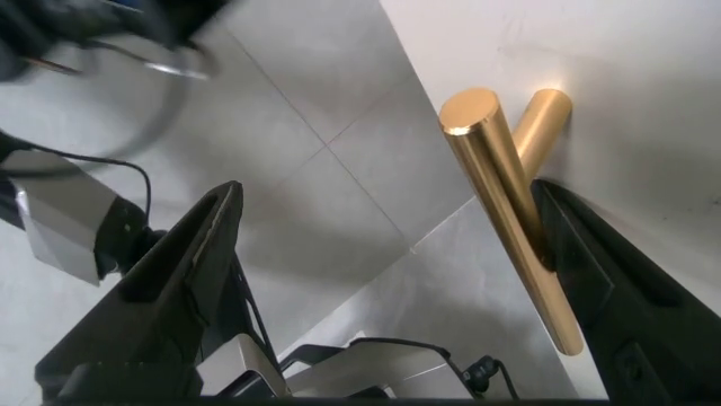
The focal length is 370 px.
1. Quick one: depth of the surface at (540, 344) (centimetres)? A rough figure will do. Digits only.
67
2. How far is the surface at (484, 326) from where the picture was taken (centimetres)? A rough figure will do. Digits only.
73
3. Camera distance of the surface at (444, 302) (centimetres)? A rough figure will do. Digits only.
81
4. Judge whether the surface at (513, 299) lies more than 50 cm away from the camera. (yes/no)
Yes
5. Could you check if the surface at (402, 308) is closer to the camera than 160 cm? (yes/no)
Yes
